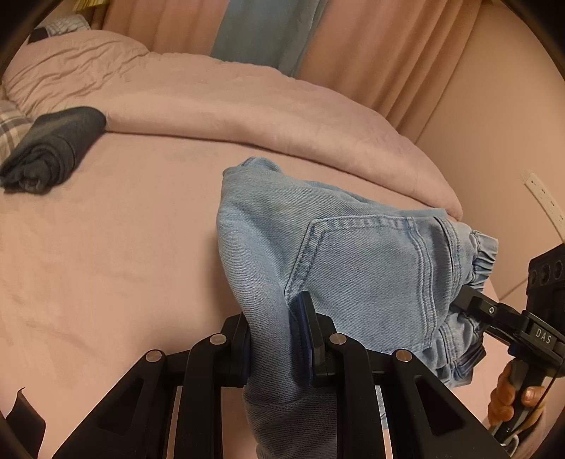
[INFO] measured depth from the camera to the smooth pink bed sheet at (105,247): 206 mm.
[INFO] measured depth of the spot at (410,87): 909 mm.
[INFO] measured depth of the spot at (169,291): 208 mm.
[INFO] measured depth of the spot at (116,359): 140 mm.
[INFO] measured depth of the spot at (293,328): 110 mm.
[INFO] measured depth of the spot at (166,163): 334 mm.
